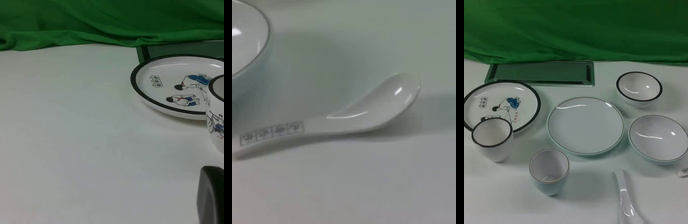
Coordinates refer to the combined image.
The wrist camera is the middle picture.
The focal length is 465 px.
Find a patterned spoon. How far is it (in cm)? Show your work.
Position in the image: (325, 123)
Endpoints: (233, 160), (419, 89)
Apparent span = √((419 - 233)² + (160 - 89)²) = 199 px
Real span ≈ 12.9 cm
Depth = focal length × real span / apparent span = 465 × 12.9 / 199 = 30.1 cm
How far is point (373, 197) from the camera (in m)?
0.28
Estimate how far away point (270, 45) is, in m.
0.33
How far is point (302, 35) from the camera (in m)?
0.41
